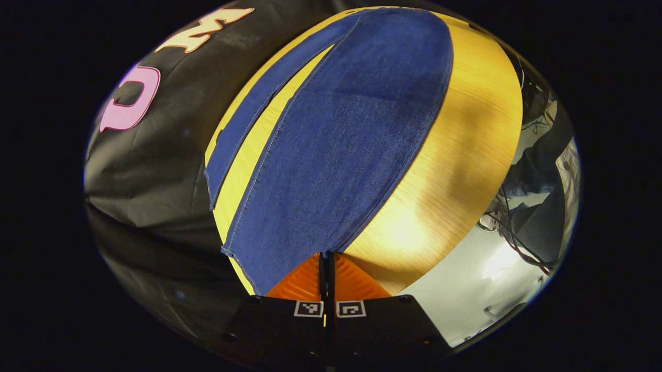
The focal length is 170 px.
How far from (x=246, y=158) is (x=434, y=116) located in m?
0.300

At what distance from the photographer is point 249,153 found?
0.280 meters

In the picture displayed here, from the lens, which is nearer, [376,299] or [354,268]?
[376,299]

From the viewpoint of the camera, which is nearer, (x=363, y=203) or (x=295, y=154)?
(x=363, y=203)

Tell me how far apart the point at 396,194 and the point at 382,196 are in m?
0.011

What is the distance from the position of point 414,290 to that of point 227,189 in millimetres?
375

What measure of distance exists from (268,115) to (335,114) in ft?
0.563

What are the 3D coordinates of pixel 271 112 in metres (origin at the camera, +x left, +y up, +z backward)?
(0.109, 0.154, -0.266)

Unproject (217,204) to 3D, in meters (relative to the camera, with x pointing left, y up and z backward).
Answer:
(0.282, -0.051, -0.345)

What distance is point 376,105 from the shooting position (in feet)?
0.448

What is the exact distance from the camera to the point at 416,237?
0.334 ft

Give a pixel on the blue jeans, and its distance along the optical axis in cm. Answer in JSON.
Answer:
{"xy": [341, 144], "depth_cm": 15.2}

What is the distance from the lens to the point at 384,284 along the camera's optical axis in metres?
0.105

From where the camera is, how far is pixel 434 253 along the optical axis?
0.091 m

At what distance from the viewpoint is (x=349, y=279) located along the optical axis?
3.59 inches

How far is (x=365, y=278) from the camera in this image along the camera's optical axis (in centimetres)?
9.1

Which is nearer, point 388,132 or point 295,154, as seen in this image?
point 388,132

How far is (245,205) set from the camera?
0.764ft
